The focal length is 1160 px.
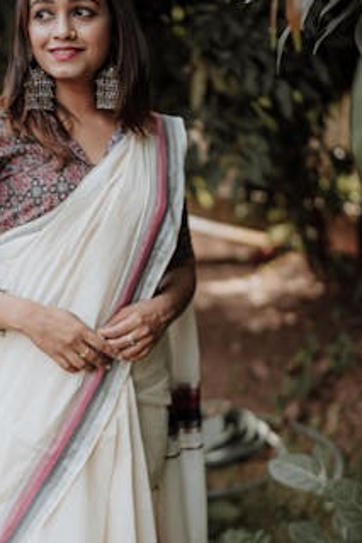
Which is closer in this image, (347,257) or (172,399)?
(172,399)

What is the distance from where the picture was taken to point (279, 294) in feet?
24.7

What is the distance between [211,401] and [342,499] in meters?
2.82

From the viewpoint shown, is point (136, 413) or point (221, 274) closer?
point (136, 413)

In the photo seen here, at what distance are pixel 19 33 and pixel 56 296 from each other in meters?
0.55

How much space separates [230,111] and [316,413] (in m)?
1.48

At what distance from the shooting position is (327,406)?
17.7ft

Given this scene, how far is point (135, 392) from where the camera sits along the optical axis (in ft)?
8.06

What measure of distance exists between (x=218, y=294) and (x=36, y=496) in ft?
18.3

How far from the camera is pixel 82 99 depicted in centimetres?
243

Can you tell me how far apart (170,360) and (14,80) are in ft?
2.44

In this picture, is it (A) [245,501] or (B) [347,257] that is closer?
(A) [245,501]

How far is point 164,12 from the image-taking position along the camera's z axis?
15.4ft

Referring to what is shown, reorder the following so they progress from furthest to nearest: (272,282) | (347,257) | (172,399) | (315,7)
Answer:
(272,282) > (347,257) > (172,399) > (315,7)

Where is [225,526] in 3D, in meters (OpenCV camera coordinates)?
(0.17, 0.97, 4.40)

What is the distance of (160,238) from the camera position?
242 centimetres

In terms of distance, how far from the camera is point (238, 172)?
481 cm

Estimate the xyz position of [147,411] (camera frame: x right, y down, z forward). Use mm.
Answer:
(-74, 305, 2520)

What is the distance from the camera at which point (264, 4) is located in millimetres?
4152

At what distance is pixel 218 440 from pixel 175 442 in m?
2.21

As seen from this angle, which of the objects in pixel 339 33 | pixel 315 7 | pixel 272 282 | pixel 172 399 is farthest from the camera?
pixel 272 282

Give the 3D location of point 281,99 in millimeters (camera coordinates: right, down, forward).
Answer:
(377, -651, 4469)

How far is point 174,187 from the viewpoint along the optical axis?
243cm
